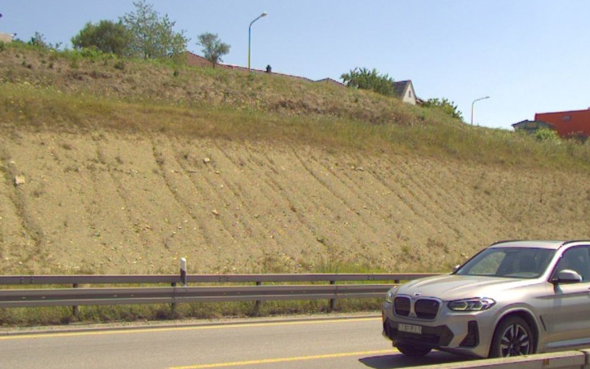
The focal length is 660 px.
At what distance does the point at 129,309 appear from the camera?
1251cm

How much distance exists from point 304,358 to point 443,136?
28426 mm

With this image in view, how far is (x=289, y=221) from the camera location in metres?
21.9

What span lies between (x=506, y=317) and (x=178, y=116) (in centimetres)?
1982

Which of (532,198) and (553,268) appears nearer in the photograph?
(553,268)

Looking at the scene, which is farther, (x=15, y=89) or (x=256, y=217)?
(x=15, y=89)

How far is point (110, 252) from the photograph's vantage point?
56.2ft

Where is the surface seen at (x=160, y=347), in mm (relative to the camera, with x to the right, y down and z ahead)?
(-1894, 2205, 9030)

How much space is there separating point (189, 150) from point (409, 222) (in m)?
8.61

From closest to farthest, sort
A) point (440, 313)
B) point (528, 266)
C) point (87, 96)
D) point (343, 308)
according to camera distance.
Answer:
1. point (440, 313)
2. point (528, 266)
3. point (343, 308)
4. point (87, 96)

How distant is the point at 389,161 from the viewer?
1183 inches

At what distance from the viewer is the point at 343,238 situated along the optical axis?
2228cm

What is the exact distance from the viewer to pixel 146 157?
72.8ft

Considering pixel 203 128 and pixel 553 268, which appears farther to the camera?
pixel 203 128

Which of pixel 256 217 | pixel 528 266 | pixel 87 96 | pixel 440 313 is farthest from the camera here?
pixel 87 96

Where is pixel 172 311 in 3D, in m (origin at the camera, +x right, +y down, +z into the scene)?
(-2.46, 2.42, 12.89)

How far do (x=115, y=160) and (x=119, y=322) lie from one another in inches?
422

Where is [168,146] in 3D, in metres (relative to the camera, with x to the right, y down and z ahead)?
(-4.58, -1.29, 23.63)

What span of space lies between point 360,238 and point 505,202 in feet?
36.4

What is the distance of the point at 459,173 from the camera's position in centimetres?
3219

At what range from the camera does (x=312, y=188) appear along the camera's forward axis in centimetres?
2465

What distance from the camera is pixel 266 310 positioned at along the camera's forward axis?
1407cm

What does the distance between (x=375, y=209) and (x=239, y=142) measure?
5.93m
